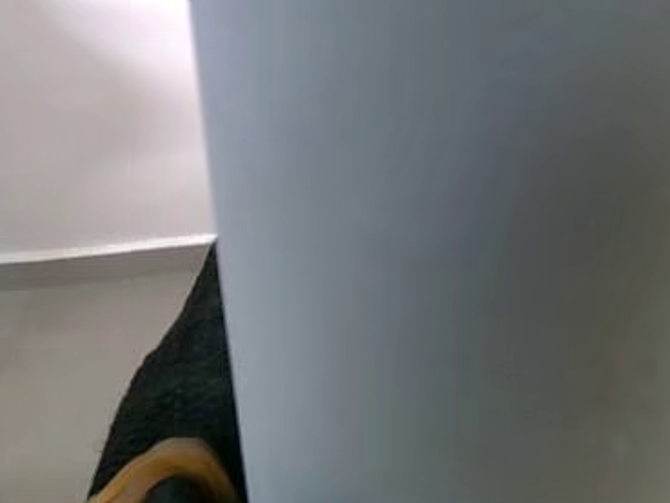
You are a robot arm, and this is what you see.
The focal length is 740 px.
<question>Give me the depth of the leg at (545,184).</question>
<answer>~0.050 m</answer>
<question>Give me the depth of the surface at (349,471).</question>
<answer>~0.066 m</answer>
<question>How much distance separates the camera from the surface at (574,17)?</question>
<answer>~0.044 m</answer>
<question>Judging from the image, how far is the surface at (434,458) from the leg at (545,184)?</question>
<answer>~0.026 m</answer>
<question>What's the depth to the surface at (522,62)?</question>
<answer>~0.046 m</answer>
